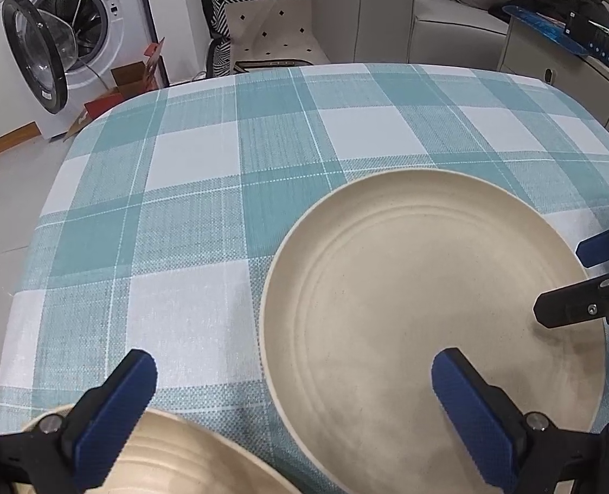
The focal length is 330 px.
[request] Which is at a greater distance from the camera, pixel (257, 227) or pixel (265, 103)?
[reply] Farther: pixel (265, 103)
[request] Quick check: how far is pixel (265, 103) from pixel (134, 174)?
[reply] roughly 14 cm
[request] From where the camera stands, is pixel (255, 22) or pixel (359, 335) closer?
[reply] Pixel (359, 335) is nearer.
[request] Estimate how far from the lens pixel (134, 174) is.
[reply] Close to 25 cm.
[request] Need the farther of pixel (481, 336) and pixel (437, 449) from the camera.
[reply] The farther one is pixel (481, 336).
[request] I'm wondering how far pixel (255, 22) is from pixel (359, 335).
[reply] Looks like 171 cm.
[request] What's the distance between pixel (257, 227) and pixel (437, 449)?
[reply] Approximately 17 cm.
